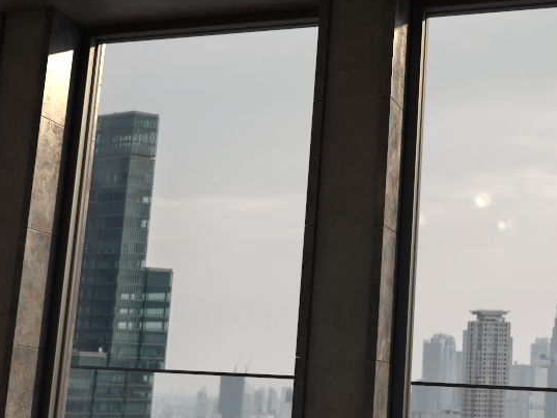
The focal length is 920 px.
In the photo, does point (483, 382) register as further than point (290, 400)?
No

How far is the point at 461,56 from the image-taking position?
4.41 m

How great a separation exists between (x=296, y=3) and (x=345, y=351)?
1.83 meters

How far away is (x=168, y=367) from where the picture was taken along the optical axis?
4676 millimetres

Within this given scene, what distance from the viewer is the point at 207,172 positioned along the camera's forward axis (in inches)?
190

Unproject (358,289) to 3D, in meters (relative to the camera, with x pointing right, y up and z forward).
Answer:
(0.36, -0.36, 4.07)

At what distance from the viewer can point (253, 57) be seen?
4876 millimetres

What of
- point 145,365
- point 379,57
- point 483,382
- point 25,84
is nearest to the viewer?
point 483,382

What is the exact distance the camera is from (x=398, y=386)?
413cm

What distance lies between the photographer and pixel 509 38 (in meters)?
4.33

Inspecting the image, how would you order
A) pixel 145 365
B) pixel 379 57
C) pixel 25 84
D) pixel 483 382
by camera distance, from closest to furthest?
pixel 483 382 < pixel 379 57 < pixel 145 365 < pixel 25 84

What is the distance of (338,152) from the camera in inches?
168

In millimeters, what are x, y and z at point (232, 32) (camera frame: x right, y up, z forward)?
(-236, 933, 4963)

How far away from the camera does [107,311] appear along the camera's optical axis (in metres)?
4.89

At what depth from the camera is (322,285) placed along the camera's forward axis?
4.15 m

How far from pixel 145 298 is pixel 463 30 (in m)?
2.10

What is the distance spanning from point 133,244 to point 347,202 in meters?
1.32

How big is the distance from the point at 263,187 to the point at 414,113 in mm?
856

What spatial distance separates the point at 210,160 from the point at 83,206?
78 centimetres

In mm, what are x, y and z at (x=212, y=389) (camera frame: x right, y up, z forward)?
(-326, -894, 4554)

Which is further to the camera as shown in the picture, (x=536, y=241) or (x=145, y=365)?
(x=145, y=365)

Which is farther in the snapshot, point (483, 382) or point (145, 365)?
point (145, 365)

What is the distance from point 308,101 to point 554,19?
1271mm
